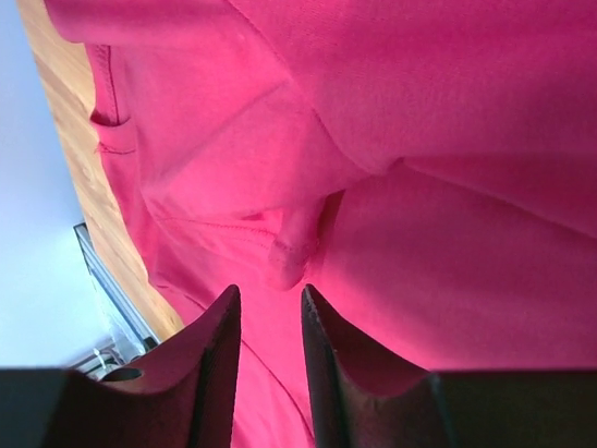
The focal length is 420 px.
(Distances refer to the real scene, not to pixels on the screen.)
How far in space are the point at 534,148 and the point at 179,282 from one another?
245 mm

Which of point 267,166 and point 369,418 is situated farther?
point 267,166

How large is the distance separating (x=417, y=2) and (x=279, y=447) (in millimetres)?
291

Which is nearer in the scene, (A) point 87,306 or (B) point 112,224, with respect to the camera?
(B) point 112,224

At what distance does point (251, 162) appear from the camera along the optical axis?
0.145 metres

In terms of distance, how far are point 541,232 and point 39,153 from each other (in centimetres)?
53.0

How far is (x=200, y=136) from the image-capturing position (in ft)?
0.602

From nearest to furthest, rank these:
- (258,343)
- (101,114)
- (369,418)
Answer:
(369,418), (258,343), (101,114)

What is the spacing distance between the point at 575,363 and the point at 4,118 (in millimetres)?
522

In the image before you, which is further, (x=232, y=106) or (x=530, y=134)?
(x=232, y=106)

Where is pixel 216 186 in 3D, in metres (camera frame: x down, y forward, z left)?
(-0.015, 0.167, 0.033)

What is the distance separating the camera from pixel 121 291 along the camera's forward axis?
0.509 meters

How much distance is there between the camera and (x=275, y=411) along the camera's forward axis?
0.273 meters

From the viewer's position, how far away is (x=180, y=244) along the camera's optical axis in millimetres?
262

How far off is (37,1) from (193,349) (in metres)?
0.336

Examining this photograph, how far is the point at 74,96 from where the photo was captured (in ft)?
1.093

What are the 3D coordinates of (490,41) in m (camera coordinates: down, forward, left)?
(-0.035, 0.084, -0.037)

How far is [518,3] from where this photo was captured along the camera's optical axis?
0.078 metres

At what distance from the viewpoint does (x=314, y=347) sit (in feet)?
0.346

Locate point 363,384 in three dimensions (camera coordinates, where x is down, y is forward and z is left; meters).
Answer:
(0.024, 0.064, -0.010)

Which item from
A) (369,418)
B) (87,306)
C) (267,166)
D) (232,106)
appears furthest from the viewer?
(87,306)

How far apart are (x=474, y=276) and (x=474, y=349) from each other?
2.5 cm

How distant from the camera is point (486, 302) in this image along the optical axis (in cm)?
11.2
